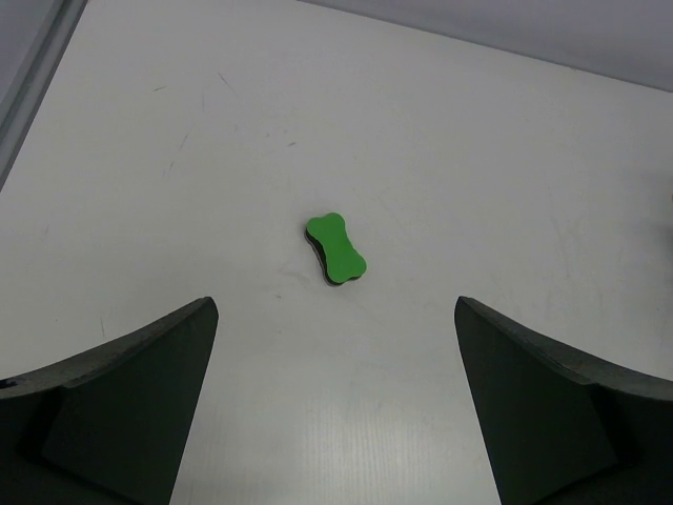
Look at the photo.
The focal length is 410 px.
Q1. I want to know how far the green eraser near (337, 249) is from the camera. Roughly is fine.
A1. 41 centimetres.

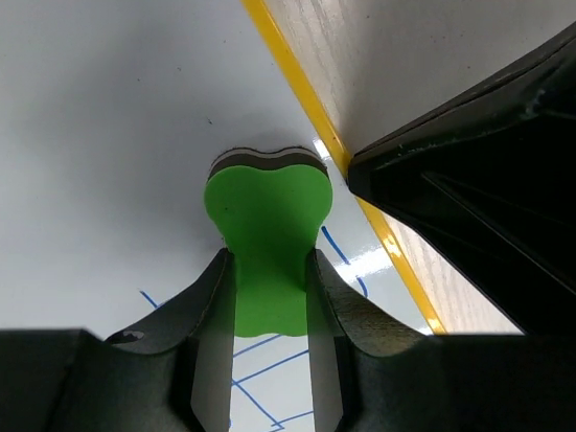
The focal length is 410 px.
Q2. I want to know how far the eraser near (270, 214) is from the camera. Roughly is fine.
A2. 13 centimetres.

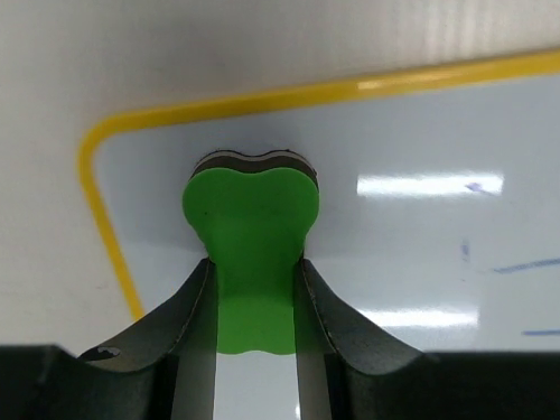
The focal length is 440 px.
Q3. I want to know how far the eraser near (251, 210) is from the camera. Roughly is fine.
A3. 13 centimetres.

